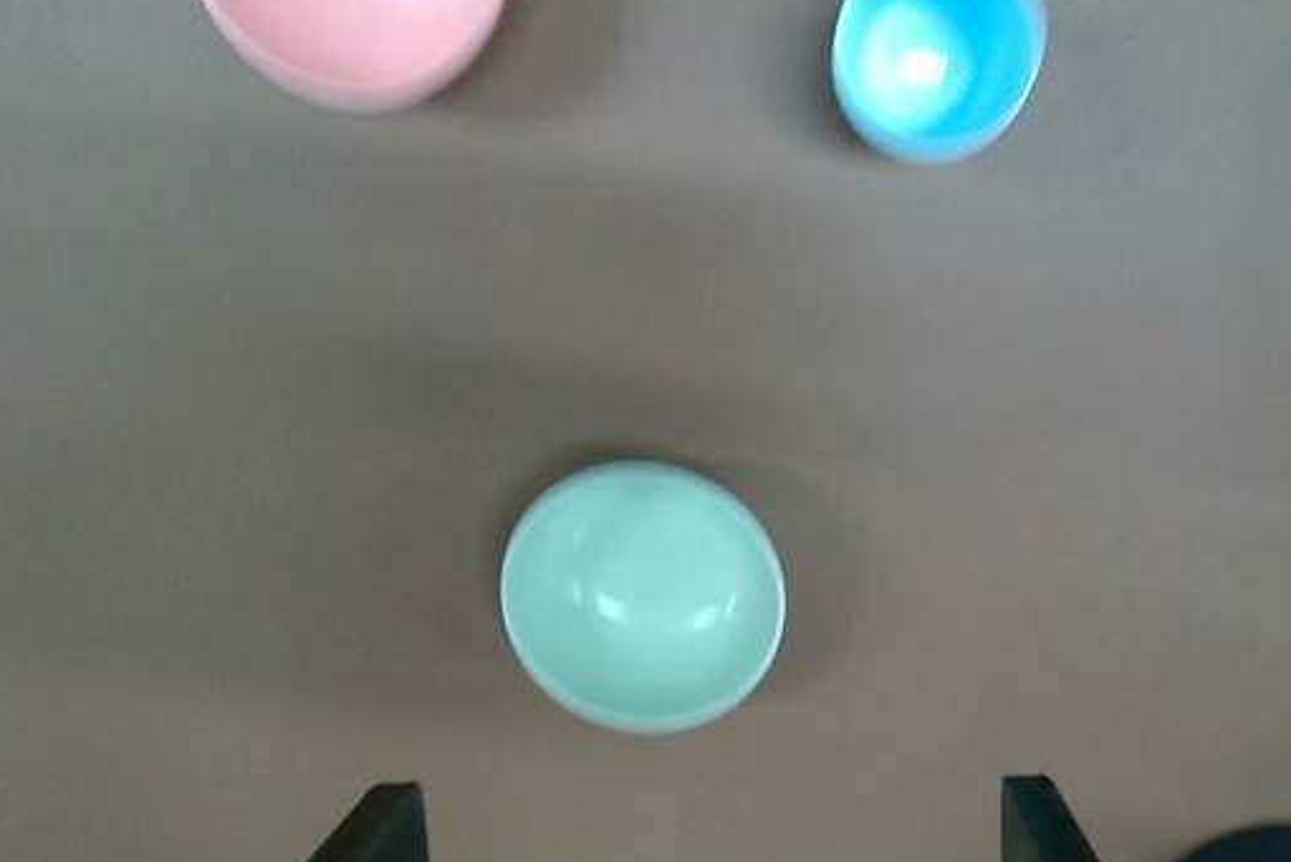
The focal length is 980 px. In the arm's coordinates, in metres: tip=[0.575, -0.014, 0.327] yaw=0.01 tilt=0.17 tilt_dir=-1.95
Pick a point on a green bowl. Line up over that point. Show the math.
Green bowl: at (642, 592)
Spot straight below the gripper: (794, 374)
Offset right in the picture ~ -0.080 m
Offset up in the picture ~ -0.116 m
Picture right, in the arm's axes = (cos(yaw), sin(yaw)) = (cos(0.01), sin(0.01)) = (1.000, 0.010)
Picture up, in the arm's axes = (-sin(yaw), cos(yaw)) = (-0.010, 1.000)
Move = offset right * picture right + offset up * picture up = -0.080 * (1.000, 0.010) + (-0.116) * (-0.010, 1.000) = (-0.079, -0.117) m
Goal = tip + move = (0.575, -0.014) + (-0.079, -0.117) = (0.496, -0.131) m
Length of the move = sqrt((-0.079)**2 + (-0.117)**2) = 0.141 m
Lined up to begin with (within 0.02 m)? 0.141 >= 0.02, so no
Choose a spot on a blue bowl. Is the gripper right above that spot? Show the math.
Blue bowl: at (941, 24)
Spot straight below the gripper: (794, 374)
Offset right in the picture ~ 0.067 m
Offset up in the picture ~ 0.158 m
Picture right, in the arm's axes = (cos(yaw), sin(yaw)) = (cos(0.01), sin(0.01)) = (1.000, 0.010)
Picture up, in the arm's axes = (-sin(yaw), cos(yaw)) = (-0.010, 1.000)
Move = offset right * picture right + offset up * picture up = 0.067 * (1.000, 0.010) + 0.158 * (-0.010, 1.000) = (0.065, 0.159) m
Goal = tip + move = (0.575, -0.014) + (0.065, 0.159) = (0.640, 0.145) m
Length of the move = sqrt(0.065**2 + 0.159**2) = 0.172 m
Lined up (within 0.02 m)? 0.172 >= 0.02, so no
